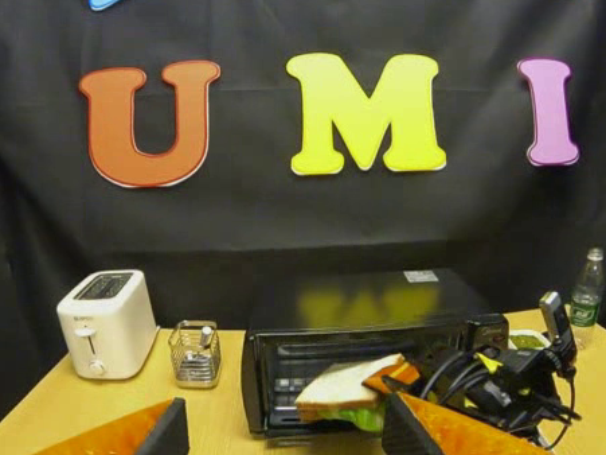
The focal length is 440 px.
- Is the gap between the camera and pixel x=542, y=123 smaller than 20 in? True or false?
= False.
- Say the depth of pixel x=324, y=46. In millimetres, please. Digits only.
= 796
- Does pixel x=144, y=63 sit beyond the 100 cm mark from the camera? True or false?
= False.
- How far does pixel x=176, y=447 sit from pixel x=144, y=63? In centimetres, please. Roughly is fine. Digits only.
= 84
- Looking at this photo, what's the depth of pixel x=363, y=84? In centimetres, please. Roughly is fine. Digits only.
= 81
